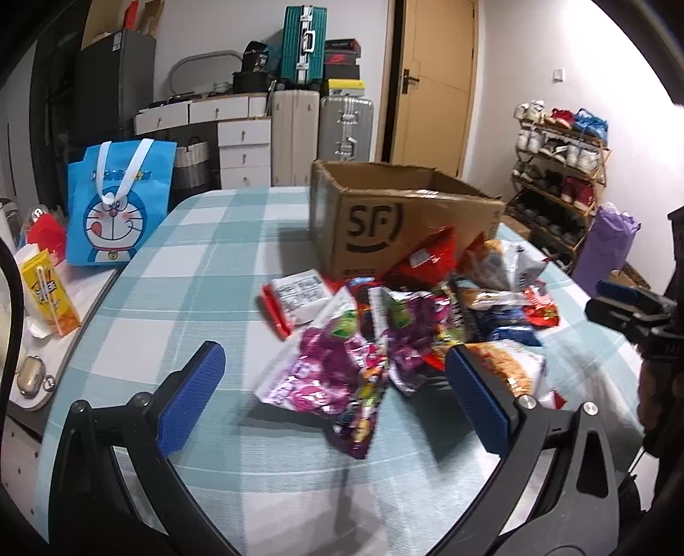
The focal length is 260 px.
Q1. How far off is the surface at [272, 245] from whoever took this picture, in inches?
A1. Somewhere near 18.8 inches.

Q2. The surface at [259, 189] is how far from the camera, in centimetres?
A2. Estimated at 76.0 centimetres.

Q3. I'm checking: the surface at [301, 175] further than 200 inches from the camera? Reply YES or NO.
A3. NO.

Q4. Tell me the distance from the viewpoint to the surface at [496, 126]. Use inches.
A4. It's roughly 96.5 inches from the lens.

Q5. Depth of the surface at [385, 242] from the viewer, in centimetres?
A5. 34.3 centimetres.

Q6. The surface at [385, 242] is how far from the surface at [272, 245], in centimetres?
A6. I get 22.5 centimetres.

